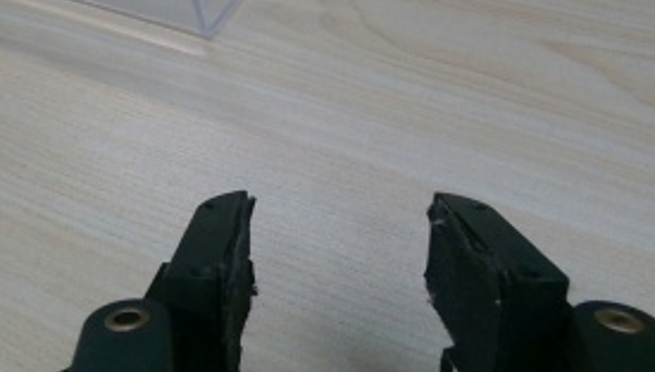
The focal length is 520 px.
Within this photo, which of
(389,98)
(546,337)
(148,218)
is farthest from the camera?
(389,98)

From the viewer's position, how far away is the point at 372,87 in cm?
18.2

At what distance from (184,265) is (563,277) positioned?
0.170 ft

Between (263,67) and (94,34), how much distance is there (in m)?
0.071

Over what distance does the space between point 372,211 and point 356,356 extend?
43 millimetres

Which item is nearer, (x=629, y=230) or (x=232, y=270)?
(x=232, y=270)

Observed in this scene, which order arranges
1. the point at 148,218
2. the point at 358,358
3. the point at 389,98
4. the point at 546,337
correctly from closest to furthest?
the point at 546,337 < the point at 358,358 < the point at 148,218 < the point at 389,98

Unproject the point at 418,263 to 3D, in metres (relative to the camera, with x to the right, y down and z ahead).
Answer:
(0.025, 0.022, 0.147)

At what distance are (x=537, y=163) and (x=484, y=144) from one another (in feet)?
0.054

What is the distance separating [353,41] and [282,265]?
0.091m

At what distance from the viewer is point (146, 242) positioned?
152 millimetres

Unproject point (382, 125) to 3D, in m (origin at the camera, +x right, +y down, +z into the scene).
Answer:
(0.018, -0.020, 0.173)

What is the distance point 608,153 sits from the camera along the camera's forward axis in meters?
0.166

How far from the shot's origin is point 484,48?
190 millimetres

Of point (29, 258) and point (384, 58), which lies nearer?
point (29, 258)

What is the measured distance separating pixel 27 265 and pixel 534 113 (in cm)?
16.6

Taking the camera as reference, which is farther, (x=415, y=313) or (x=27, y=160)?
(x=27, y=160)

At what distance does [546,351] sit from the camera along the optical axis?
0.235 feet

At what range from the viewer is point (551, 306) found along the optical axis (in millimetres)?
70

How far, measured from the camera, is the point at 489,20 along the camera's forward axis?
7.77 inches

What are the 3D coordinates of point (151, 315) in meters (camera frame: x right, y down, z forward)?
(-0.023, 0.017, 0.067)

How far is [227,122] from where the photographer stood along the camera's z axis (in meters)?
0.175

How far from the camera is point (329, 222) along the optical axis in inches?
6.09
